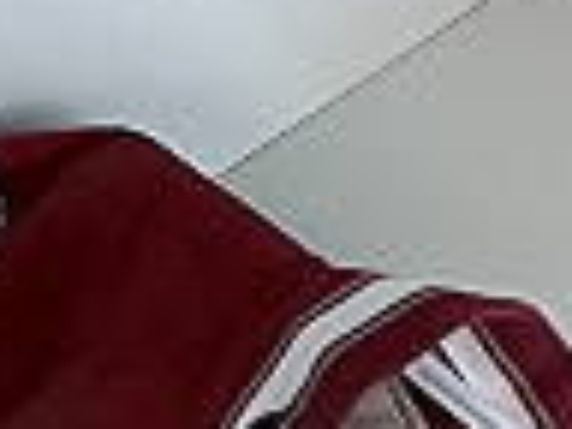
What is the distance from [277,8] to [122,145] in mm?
103

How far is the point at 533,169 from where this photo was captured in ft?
0.862

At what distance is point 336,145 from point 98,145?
131 mm

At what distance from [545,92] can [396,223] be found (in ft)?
0.356

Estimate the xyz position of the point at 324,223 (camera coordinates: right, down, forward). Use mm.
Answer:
(23, 5, 301)

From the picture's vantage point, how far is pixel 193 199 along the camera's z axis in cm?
22.2

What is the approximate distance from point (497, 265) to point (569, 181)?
0.057 meters

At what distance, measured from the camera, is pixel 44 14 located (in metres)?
0.236

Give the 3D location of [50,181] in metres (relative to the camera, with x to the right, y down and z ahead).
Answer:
(-0.100, -0.014, 0.246)

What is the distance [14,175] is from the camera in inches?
9.86

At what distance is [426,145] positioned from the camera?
11.44 inches

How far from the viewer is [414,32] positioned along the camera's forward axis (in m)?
0.307

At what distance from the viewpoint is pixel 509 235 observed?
0.258 m

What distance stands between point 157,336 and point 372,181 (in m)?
0.145

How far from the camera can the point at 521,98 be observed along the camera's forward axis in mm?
278

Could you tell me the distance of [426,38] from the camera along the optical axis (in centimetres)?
31.2

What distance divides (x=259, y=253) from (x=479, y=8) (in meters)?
0.212

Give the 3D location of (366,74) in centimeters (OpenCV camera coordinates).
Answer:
(4.9, -8.4, 31.6)
